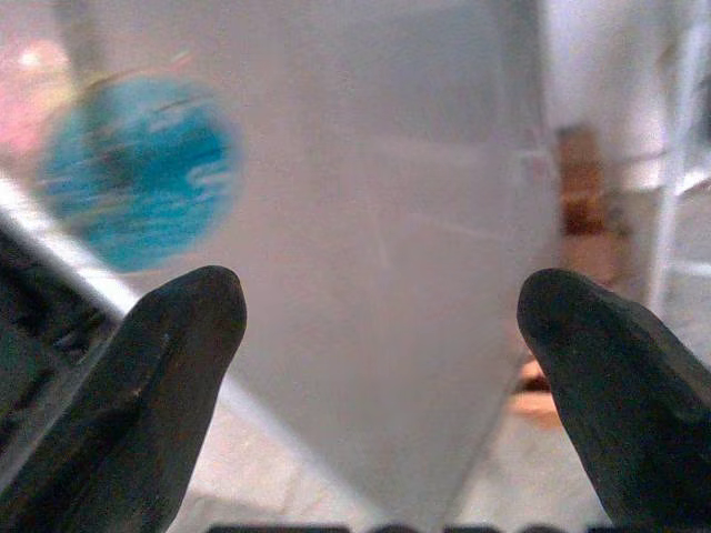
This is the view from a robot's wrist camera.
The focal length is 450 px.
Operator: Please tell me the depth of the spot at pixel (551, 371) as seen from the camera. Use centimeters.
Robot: Measured from the camera, the spot at pixel (551, 371) is 9.3 cm away.
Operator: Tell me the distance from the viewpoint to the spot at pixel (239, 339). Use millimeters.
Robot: The distance from the camera to the spot at pixel (239, 339) is 105 mm.
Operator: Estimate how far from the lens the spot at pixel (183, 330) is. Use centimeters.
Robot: The z-distance from the camera to the spot at pixel (183, 330) is 7.0 cm.
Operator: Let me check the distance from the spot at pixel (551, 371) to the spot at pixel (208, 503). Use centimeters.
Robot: Going straight from the spot at pixel (551, 371) to the spot at pixel (208, 503) covers 93.2 cm.
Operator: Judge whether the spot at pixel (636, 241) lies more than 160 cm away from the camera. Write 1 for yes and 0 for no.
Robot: 0
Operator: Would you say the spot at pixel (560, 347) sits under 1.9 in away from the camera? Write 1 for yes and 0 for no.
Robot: 0
